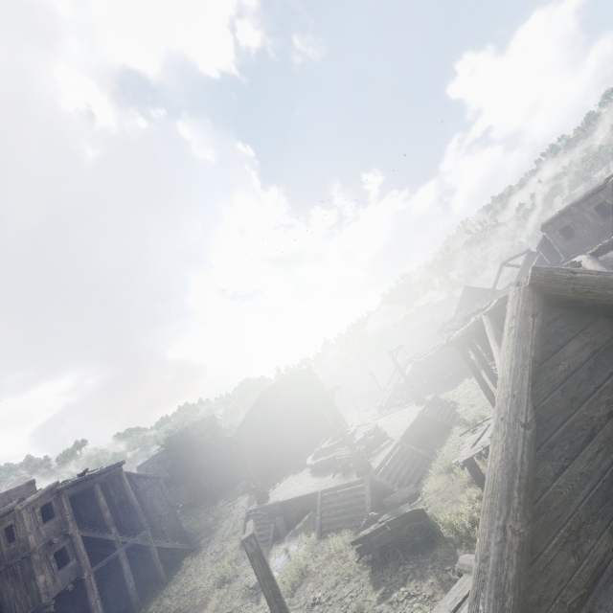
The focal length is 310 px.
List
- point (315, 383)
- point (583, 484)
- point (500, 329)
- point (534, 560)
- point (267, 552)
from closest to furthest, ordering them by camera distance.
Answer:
point (534, 560), point (583, 484), point (500, 329), point (267, 552), point (315, 383)

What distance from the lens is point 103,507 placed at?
22.0m

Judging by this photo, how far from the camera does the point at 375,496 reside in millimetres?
15086

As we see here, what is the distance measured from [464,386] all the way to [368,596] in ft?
73.6

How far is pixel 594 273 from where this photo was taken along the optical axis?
4.24 m

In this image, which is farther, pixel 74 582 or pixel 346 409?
pixel 346 409

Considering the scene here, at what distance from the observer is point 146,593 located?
2250cm

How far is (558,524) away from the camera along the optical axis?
11.5 ft

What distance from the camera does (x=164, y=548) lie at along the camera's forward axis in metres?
24.0

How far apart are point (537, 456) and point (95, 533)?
27565 mm

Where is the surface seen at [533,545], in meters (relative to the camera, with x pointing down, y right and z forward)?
(2.60, 2.48, 3.34)

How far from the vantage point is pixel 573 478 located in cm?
377

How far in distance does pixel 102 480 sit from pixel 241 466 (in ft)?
96.4

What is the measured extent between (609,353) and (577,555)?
2959mm

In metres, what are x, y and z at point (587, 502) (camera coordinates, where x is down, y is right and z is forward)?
(2.35, 3.38, 3.68)

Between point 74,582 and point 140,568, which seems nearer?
point 74,582

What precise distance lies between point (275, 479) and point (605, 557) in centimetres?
3548

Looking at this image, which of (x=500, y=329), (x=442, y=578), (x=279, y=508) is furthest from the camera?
(x=279, y=508)

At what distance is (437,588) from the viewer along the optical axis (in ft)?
29.8

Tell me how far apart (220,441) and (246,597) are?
113 ft

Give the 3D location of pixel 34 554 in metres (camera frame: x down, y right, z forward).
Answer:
(14.30, -15.68, 17.70)

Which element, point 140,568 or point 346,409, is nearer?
point 140,568

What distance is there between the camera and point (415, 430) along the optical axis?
66.5ft
